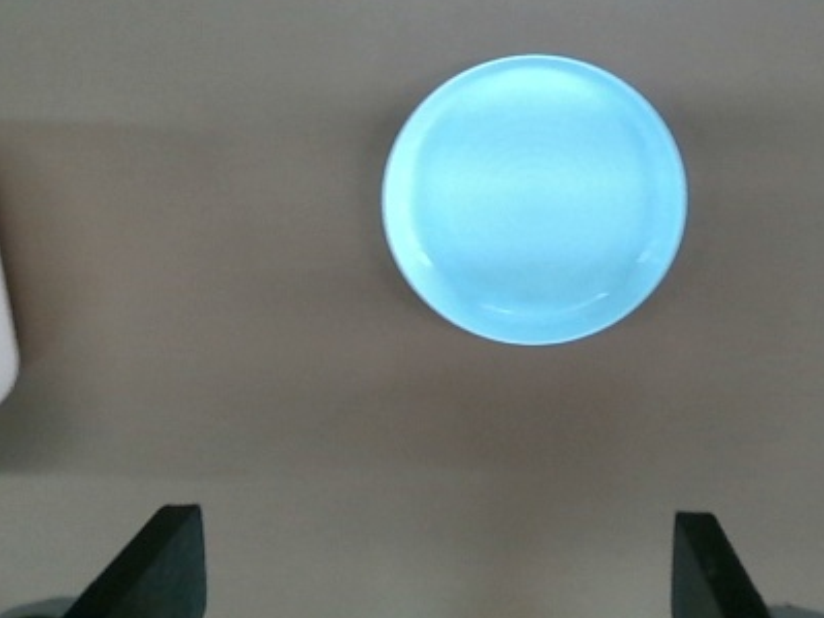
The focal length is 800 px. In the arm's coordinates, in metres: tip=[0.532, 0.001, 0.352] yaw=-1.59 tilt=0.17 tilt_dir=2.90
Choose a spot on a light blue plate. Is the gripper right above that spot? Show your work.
Light blue plate: pixel (531, 178)
Where the gripper would land: (496, 176)
Offset right in the image ≈ 0.022 m
Offset up in the image ≈ -0.002 m
Image right, in the arm's axes = (cos(yaw), sin(yaw)) = (cos(-1.59), sin(-1.59)) = (-0.019, -1.000)
Image up, in the arm's axes = (-sin(yaw), cos(yaw)) = (1.000, -0.019)
Move = offset right · image right + offset up · image up = 0.022 · (-0.019, -1.000) + (-0.002) · (1.000, -0.019) = (-0.002, -0.022) m
Goal = tip + move = (0.532, 0.001) + (-0.002, -0.022) = (0.530, -0.021) m
Length of the move = √((-0.002)² + (-0.022)²) = 0.022 m
Lined up (within 0.02 m)? 0.022 ≥ 0.02, so no
